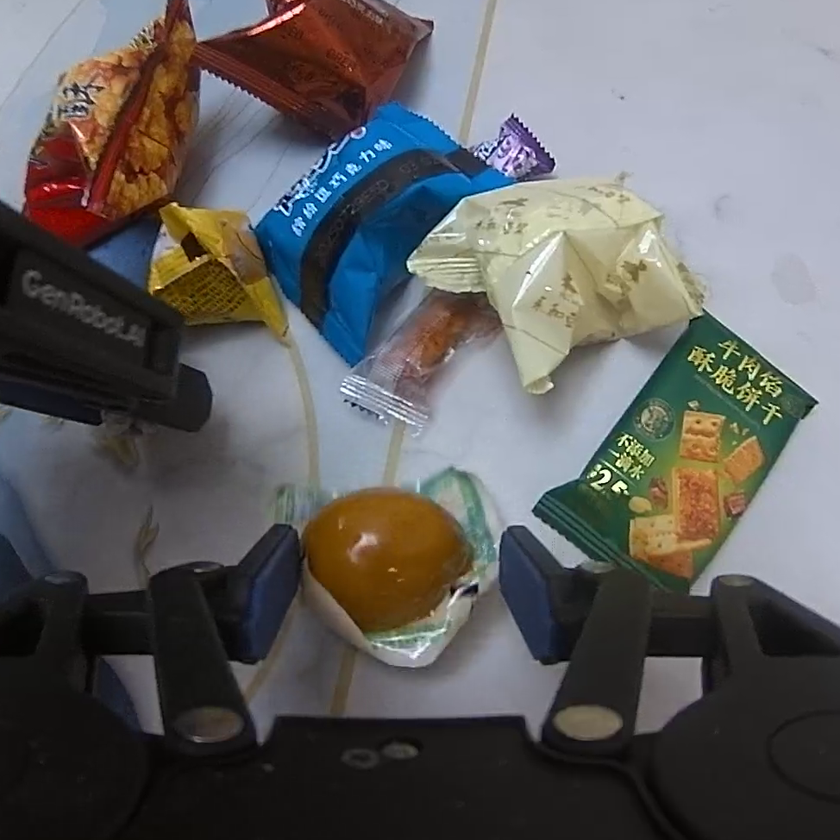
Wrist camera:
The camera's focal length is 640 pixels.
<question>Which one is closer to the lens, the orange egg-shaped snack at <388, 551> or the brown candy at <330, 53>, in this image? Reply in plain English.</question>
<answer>Of the orange egg-shaped snack at <388, 551> and the brown candy at <330, 53>, the shallower in depth is the orange egg-shaped snack.</answer>
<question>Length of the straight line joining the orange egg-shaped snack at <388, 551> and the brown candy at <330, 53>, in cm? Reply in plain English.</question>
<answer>Measured in 3D, the distance from the orange egg-shaped snack at <388, 551> to the brown candy at <330, 53> is 18.0 cm.</answer>
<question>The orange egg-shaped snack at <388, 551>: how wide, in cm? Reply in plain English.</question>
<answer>Edge to edge, the orange egg-shaped snack at <388, 551> spans 3.2 cm.</answer>
